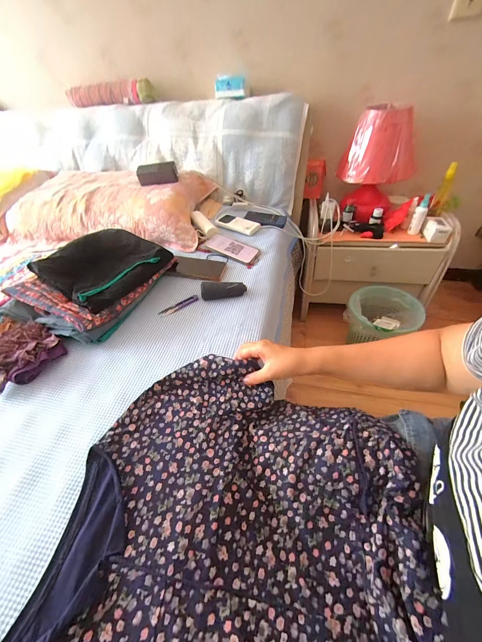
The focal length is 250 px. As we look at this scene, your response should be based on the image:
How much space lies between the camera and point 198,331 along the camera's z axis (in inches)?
21.92

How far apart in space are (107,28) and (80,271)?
1112 mm

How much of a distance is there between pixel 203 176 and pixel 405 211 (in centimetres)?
76.9

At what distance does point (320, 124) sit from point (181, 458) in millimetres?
1245

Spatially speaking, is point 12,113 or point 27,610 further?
point 12,113

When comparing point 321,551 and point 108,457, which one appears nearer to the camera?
point 321,551

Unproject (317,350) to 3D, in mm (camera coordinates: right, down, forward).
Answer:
(125, 49, 415)

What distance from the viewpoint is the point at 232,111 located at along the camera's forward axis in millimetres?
901

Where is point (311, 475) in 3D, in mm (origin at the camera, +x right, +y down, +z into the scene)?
(99, 218, 355)

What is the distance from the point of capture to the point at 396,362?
387 millimetres

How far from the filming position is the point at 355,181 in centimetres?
93.2

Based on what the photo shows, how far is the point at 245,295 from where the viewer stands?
62.6 cm

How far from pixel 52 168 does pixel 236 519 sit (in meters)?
1.509

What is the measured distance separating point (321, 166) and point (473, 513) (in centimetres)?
132.2

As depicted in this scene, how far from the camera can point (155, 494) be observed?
346 millimetres

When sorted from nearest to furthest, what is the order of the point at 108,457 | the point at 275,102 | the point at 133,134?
the point at 108,457 → the point at 275,102 → the point at 133,134

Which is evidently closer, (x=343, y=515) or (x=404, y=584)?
(x=404, y=584)

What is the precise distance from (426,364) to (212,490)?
1.180ft

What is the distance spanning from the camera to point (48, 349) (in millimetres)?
502

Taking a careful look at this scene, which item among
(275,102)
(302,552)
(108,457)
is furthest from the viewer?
(275,102)

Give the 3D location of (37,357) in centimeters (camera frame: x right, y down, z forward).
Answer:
(-38.1, 6.8, 47.3)

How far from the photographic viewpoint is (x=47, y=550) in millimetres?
313

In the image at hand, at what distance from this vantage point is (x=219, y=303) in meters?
0.619
